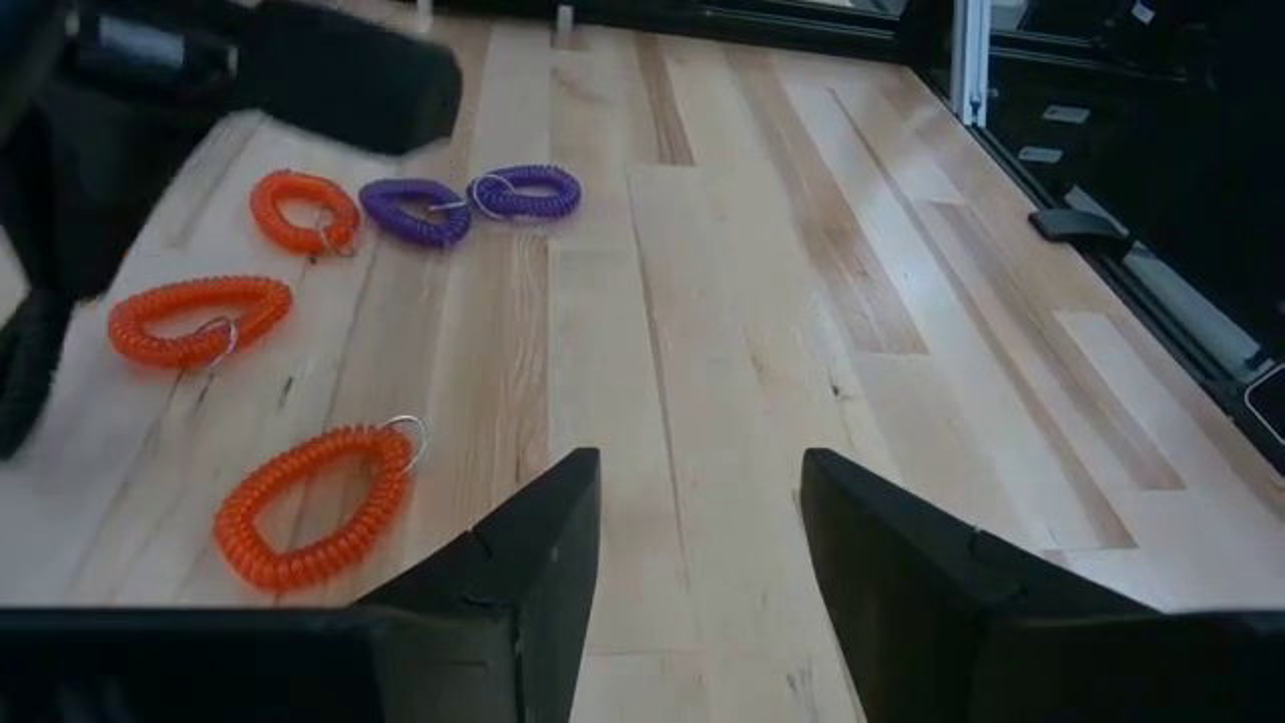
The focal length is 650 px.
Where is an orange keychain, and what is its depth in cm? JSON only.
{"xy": [284, 187], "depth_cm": 31.1}
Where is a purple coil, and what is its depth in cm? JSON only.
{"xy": [394, 191], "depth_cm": 32.3}
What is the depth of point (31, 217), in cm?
17.1
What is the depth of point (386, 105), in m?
0.16
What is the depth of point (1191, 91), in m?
0.61
